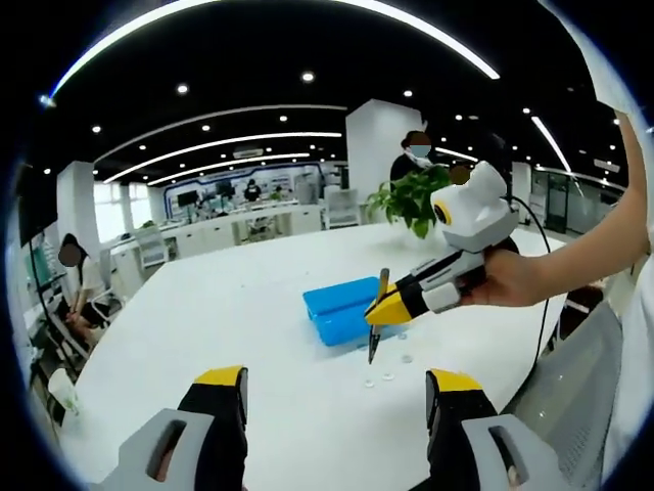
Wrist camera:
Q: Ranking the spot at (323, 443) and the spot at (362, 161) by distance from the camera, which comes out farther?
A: The spot at (362, 161).
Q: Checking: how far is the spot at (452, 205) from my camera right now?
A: Approx. 16.8 centimeters.
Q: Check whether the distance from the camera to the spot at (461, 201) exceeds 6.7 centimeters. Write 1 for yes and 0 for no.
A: 1
